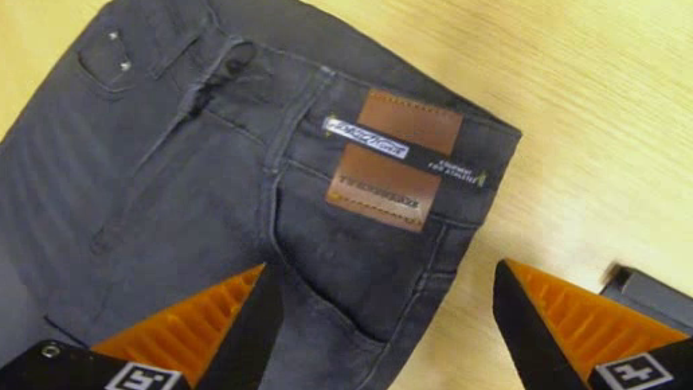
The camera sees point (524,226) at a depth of 196 mm.
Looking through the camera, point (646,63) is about 183 mm away.
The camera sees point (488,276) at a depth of 197 mm.
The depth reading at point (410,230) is 186 mm.
